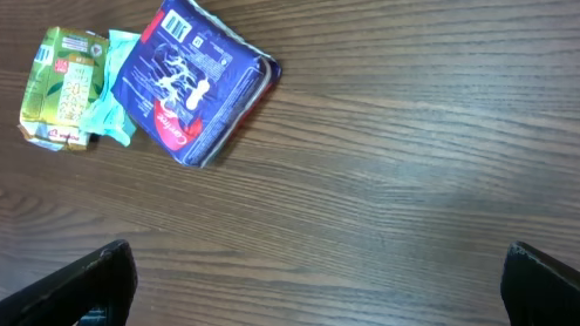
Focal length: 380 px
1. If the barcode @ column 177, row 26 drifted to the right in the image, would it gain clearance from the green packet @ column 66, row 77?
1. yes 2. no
1. yes
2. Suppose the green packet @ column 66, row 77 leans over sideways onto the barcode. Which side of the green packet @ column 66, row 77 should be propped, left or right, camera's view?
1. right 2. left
1. right
